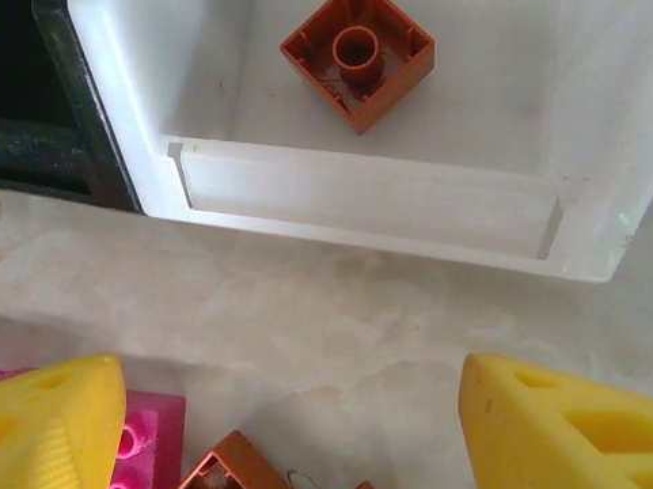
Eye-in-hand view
For the longest reach from an image edge to the orange-brown brick near (228,473), should the arm enter from the left or right edge?
A: right
B: left
Answer:
A
In the picture, is moving to the black tray near (59,53) from the centre a move towards or away from the right edge?
A: towards
B: away from
Answer:
B
Someone facing the camera is told to glance toward the black tray near (59,53). With 12 o'clock straight ahead, should they glance nearer 3 o'clock or 9 o'clock?
A: 3 o'clock
B: 9 o'clock
Answer:
A
